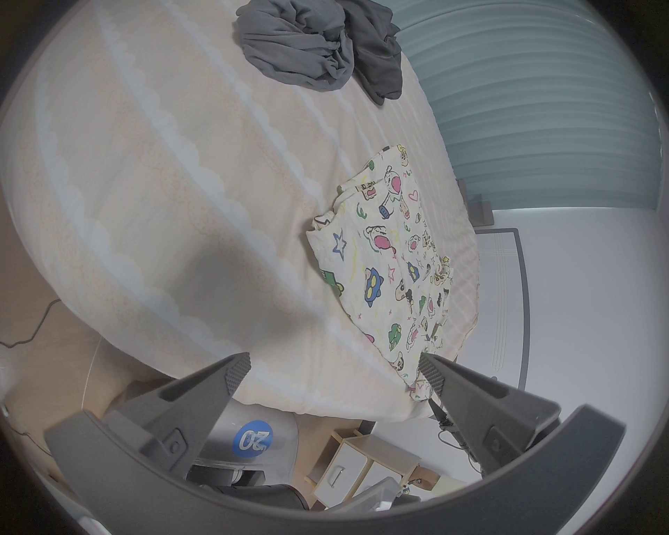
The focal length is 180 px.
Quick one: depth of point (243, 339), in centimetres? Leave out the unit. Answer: 12.2
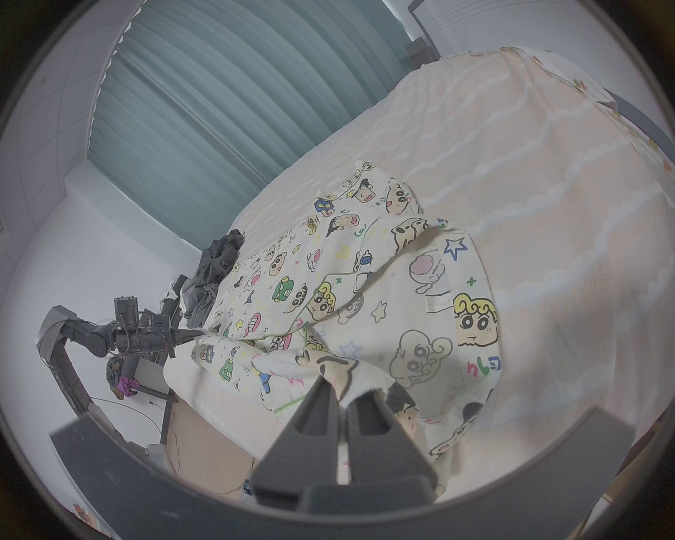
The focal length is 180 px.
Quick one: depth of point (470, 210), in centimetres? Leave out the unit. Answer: 16.2
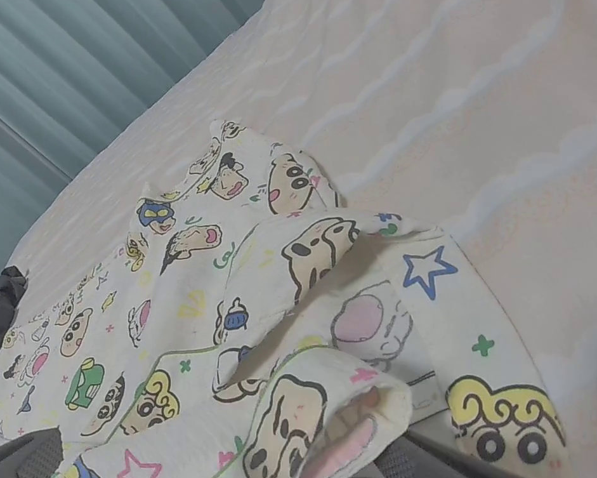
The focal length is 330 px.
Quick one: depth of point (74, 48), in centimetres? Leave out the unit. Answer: 115.1
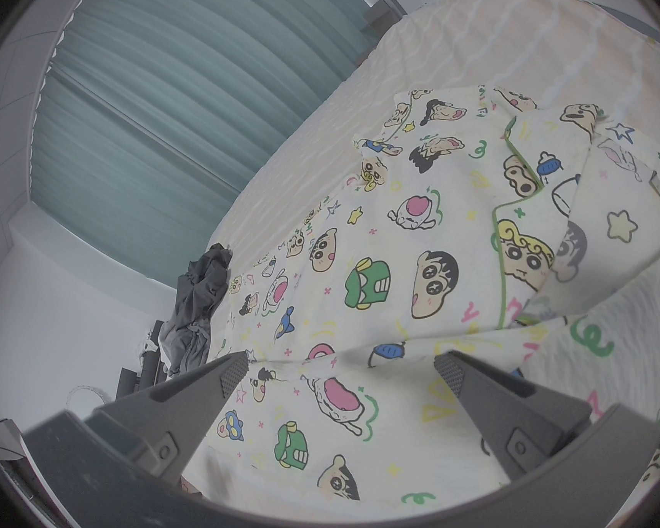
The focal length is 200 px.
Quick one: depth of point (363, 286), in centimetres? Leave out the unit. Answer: 17.7
